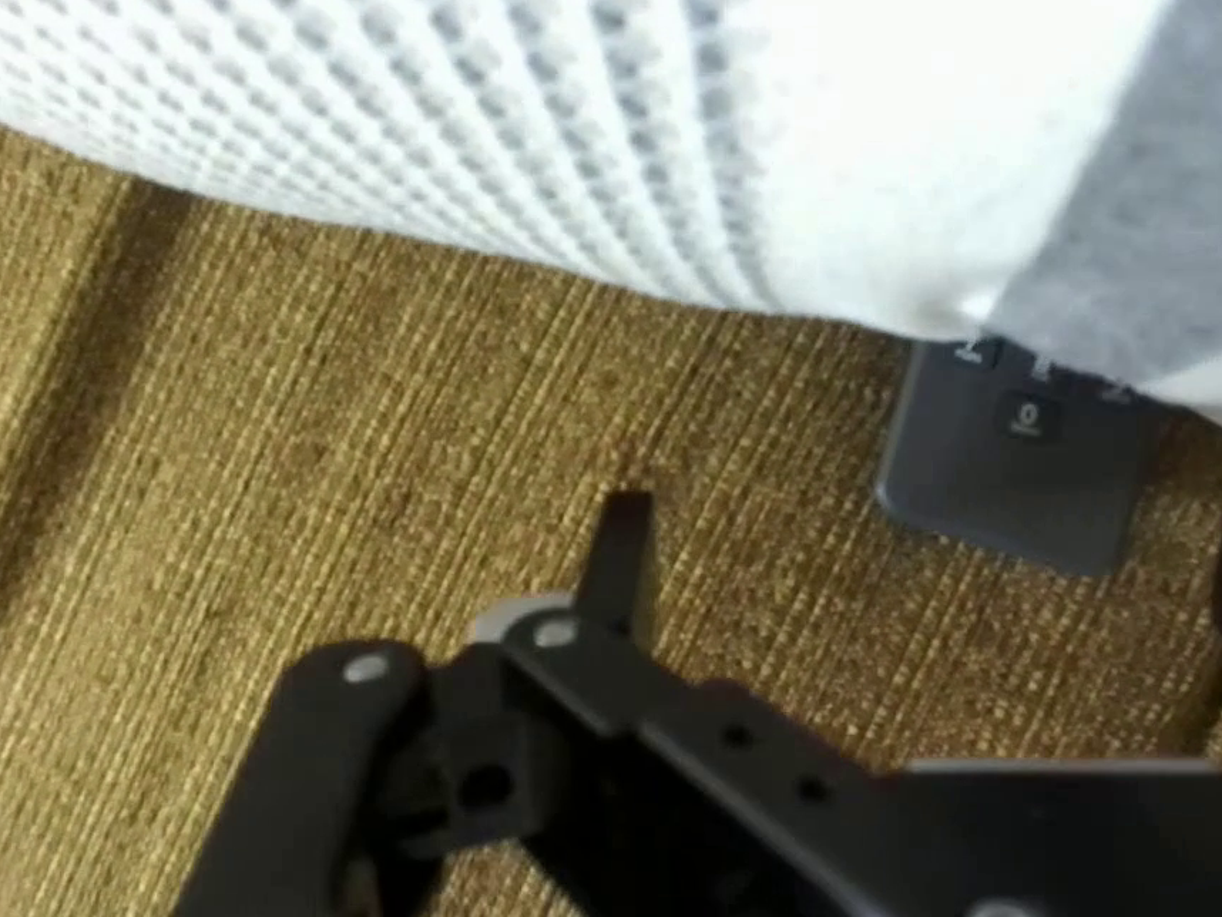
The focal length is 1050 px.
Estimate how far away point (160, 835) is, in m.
0.22
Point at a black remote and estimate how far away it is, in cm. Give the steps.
Pixel: (1019, 462)
Endpoints: (892, 414), (1143, 489)
Span in the image = sqrt((1143 - 892)^2 + (489 - 414)^2) = 262 px
Physical span ≈ 4.5 cm
Distance from the camera = focal length * physical span / span in the image = 1050 * 4.5 / 262 = 18.0 cm
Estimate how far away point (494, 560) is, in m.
0.21
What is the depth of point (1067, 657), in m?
0.20
